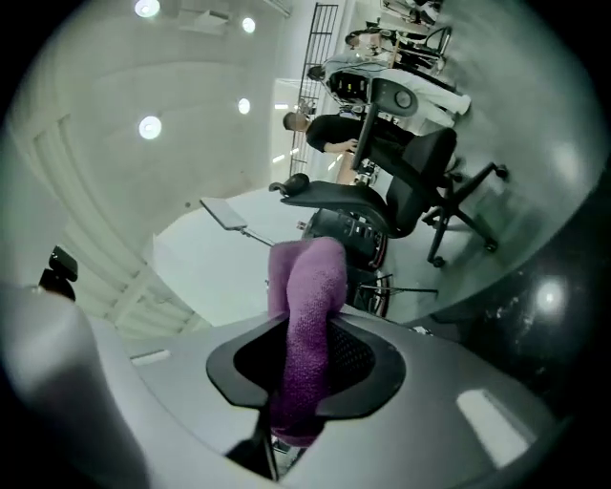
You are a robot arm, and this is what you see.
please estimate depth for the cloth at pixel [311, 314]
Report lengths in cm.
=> 8.9 centimetres
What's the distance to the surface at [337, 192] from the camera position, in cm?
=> 72.2 centimetres
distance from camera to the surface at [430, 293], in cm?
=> 76.0 centimetres
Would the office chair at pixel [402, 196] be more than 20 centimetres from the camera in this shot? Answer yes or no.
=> yes
